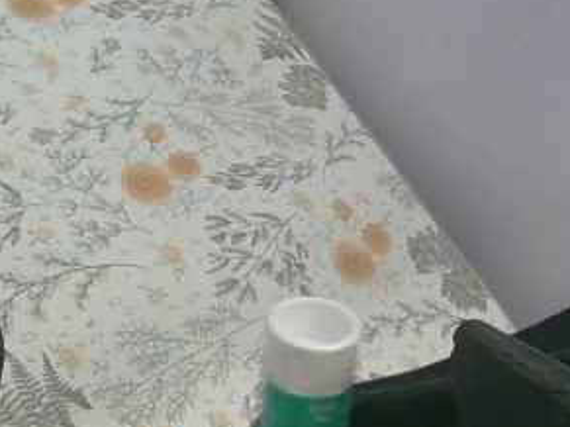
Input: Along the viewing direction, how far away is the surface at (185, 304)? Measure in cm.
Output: about 54.8 centimeters
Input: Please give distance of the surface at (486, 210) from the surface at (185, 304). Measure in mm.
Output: about 307 millimeters
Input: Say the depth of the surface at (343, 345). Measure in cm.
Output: about 15.3 centimeters
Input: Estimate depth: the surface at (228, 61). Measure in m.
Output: about 0.722 meters
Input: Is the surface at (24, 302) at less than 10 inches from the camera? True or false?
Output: false
